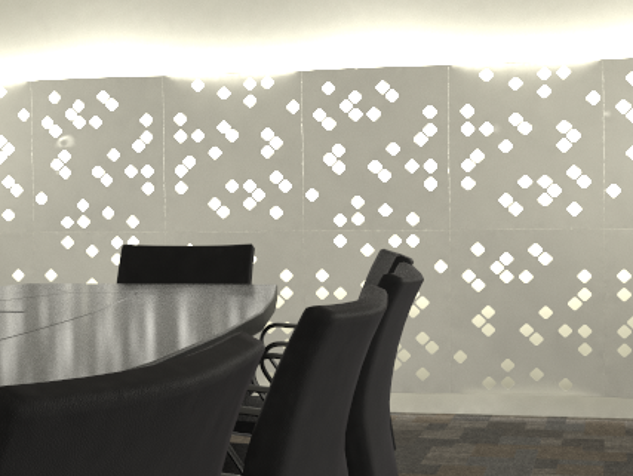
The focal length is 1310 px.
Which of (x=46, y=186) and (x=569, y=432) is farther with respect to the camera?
(x=46, y=186)

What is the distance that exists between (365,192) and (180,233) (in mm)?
799

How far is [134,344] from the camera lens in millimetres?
2098

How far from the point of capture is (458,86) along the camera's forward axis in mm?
5213

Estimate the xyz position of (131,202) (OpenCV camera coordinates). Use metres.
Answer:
(-0.78, -0.15, 5.53)

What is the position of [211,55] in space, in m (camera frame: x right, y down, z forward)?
(-0.45, -0.77, 5.57)

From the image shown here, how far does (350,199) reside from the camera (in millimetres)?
5332

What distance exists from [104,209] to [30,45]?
2.73 ft

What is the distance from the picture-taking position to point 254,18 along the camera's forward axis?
553 centimetres

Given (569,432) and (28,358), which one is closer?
(28,358)

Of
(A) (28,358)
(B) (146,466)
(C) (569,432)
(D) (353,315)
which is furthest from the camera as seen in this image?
(C) (569,432)

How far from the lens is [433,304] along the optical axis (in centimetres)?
526

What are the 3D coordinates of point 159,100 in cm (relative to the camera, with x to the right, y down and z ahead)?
(-66, -58, 548)

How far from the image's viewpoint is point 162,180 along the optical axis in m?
5.49

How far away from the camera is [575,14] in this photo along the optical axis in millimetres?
5241

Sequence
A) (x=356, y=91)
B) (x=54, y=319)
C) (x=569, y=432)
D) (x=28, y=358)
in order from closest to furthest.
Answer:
(x=28, y=358)
(x=54, y=319)
(x=569, y=432)
(x=356, y=91)

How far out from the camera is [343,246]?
5.35 m

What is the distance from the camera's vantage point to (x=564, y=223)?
5.12 meters

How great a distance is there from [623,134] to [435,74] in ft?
2.50

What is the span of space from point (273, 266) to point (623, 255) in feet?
4.56

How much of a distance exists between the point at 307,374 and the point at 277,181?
13.0ft

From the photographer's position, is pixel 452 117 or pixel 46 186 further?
pixel 46 186

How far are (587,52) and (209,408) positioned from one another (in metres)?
4.33
